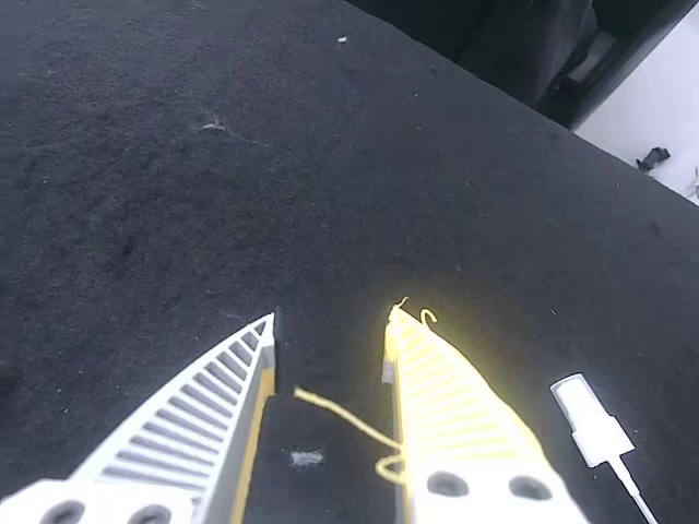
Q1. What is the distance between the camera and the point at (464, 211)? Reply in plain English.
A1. It's 0.320 metres away.

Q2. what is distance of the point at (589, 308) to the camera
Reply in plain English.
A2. Close to 0.307 metres.

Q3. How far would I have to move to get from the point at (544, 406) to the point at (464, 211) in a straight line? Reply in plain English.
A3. I'd say 0.126 metres.

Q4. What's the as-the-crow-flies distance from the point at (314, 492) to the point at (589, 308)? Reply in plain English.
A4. The distance is about 0.206 metres.

